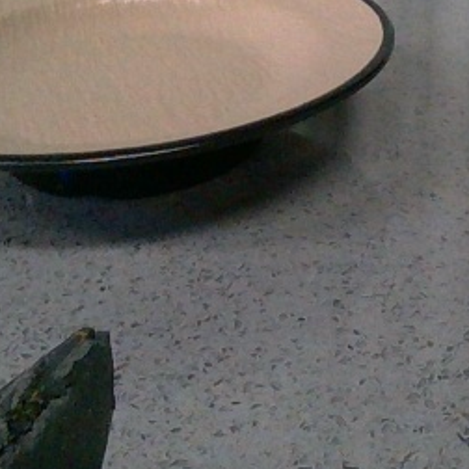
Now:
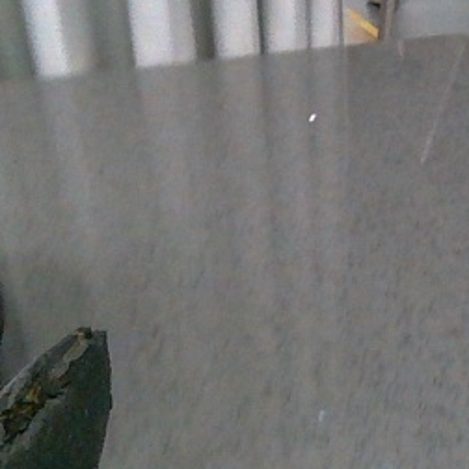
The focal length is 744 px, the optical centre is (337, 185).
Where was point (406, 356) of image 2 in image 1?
out of view
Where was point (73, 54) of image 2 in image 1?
out of view
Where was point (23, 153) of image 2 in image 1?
out of view
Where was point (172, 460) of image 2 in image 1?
out of view
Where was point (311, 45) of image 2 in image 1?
out of view
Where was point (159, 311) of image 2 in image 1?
out of view
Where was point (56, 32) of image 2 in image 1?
out of view
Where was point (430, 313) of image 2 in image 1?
out of view
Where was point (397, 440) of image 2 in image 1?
out of view
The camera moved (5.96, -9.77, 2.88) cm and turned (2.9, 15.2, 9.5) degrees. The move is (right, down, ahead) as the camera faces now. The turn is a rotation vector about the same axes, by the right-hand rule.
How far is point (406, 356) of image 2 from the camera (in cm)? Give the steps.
In image 1: out of view, so can't triangulate
Depth by eye ≈ 33.7 cm
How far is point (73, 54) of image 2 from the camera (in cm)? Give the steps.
In image 1: out of view, so can't triangulate
Depth by eye ≈ 68.7 cm
